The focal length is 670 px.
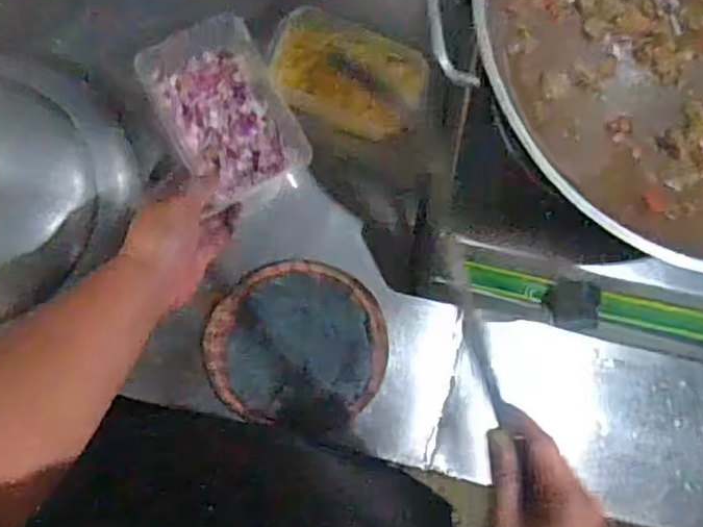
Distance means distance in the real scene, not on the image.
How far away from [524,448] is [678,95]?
1.076 ft

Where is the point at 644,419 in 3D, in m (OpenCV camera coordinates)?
(0.308, 0.165, 0.728)

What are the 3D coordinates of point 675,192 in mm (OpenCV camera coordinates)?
(267, -59, 573)

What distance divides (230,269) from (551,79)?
35.1cm

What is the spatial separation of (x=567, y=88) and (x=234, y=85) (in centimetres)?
31.9

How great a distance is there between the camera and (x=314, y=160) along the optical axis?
69.1 centimetres

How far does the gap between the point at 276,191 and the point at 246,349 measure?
166mm

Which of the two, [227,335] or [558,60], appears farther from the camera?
[227,335]

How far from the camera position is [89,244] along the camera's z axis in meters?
0.63

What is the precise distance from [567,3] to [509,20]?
2.10 inches

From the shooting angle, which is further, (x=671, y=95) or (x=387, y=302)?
(x=387, y=302)

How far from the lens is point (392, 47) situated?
659mm

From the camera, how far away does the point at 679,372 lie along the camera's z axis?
2.396 feet

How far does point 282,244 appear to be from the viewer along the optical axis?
0.70 meters

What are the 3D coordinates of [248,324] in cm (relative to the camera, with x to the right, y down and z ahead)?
(-10.5, 6.2, 66.6)

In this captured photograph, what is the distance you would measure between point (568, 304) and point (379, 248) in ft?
0.63

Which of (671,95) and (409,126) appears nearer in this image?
(671,95)

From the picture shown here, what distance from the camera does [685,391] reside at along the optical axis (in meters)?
0.73

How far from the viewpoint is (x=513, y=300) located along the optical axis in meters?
0.68

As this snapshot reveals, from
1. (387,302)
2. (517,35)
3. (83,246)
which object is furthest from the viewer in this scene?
(387,302)

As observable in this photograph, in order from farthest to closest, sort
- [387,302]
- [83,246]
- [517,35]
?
[387,302] → [83,246] → [517,35]

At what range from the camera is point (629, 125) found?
573 millimetres

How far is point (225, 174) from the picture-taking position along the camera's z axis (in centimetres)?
67.9
